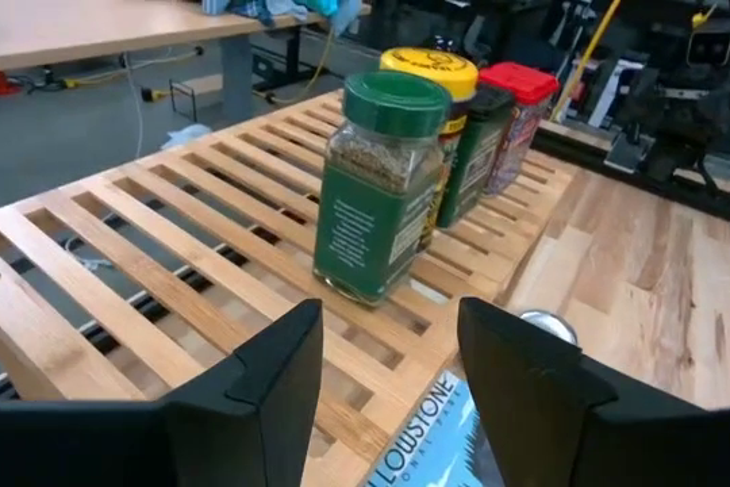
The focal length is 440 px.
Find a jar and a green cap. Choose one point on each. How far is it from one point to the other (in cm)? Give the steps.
Jar: at (383, 157), depth ~ 17.8 cm
Green cap: at (395, 102), depth ~ 16.7 cm
Gap across the image ~ 1.9 cm
Depth gap = 17.8 - 16.7 = 1.1 cm
Total distance = sqrt(gap across the image**2 + depth gap**2) = sqrt(1.9**2 + 1.1**2) = 2.2 cm
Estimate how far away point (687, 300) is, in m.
0.531
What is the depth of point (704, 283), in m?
0.562
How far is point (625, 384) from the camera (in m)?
0.064
